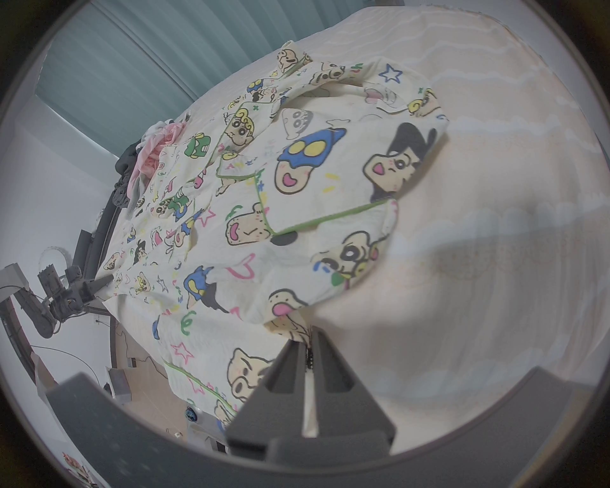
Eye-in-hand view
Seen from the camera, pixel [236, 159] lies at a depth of 0.152 meters.
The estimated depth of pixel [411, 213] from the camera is 0.080 meters.
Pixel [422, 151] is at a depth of 0.077 meters.
